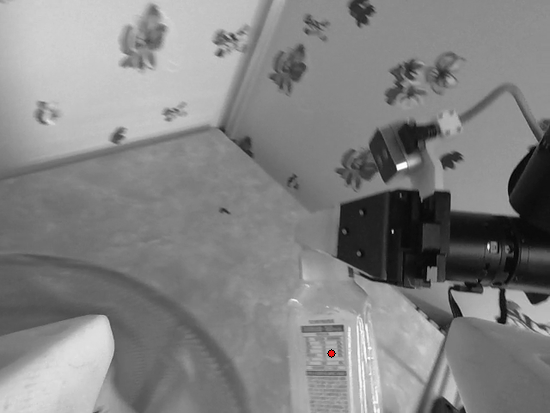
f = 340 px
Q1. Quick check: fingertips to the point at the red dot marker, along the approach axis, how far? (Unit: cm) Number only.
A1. 7.9

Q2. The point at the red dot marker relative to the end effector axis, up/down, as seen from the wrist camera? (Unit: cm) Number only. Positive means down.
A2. 12.1

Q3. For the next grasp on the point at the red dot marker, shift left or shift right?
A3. right

